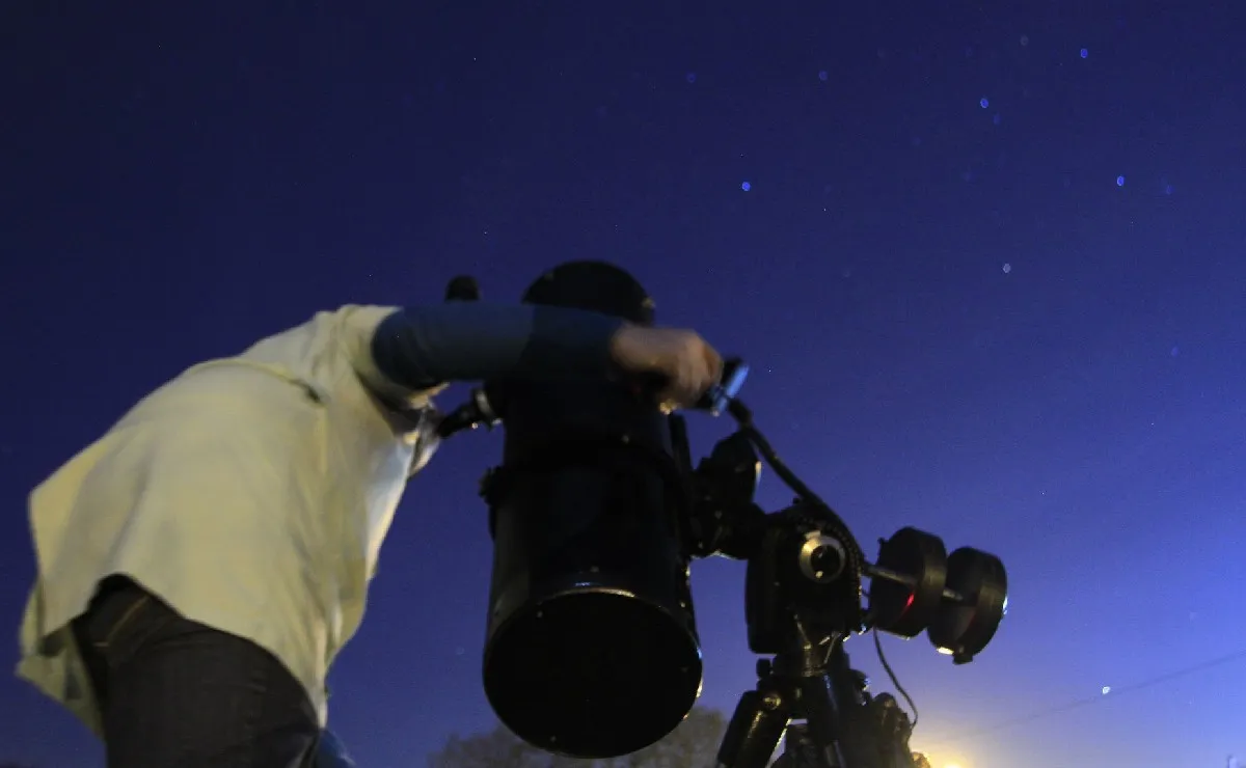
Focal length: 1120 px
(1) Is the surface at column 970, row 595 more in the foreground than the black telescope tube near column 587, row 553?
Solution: no
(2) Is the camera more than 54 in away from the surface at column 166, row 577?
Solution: no
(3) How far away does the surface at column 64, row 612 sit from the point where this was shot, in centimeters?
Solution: 110.1 cm or so.
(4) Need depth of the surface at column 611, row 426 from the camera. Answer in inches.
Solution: Around 53.9 in.
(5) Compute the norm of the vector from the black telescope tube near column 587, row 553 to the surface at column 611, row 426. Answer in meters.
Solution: ~0.184 m
